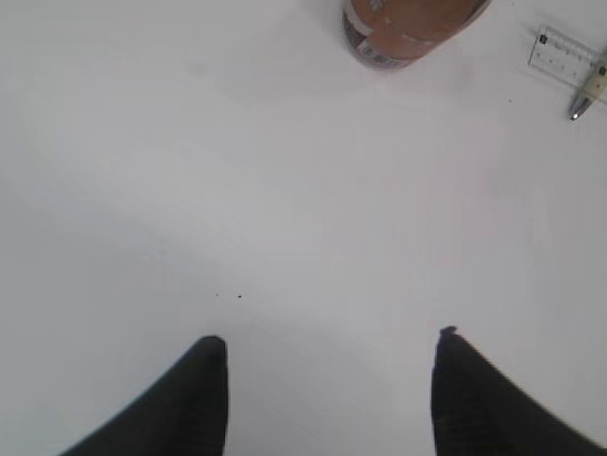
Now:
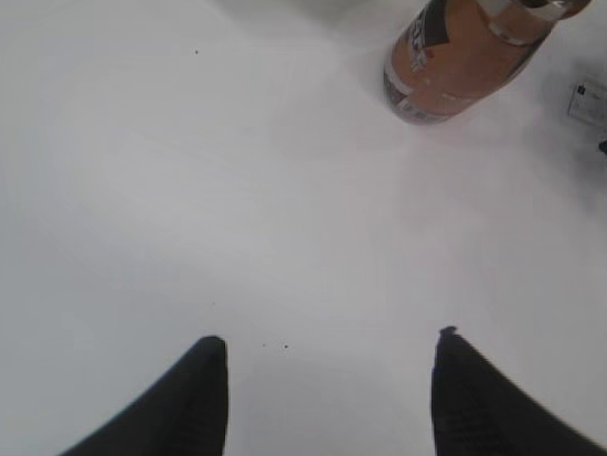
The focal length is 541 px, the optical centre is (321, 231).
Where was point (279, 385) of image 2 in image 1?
[233, 334]
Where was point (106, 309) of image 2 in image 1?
[49, 256]
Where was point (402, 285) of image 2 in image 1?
[359, 234]
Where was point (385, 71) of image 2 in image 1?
[344, 10]
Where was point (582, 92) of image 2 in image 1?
[543, 41]
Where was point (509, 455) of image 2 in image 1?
on the gripper
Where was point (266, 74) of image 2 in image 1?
[219, 9]
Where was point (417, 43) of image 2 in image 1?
out of view
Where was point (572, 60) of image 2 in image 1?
[535, 7]
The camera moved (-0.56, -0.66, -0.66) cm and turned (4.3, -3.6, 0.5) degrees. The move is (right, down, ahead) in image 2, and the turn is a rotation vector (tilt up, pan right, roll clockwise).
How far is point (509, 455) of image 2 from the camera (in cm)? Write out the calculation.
Match in image 1: it moves with the camera, so can't triangulate
Depth by eye ~ 7.7 cm
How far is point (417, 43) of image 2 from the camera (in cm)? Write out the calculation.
Match in image 1: out of view, so can't triangulate
Depth by eye ~ 27.4 cm
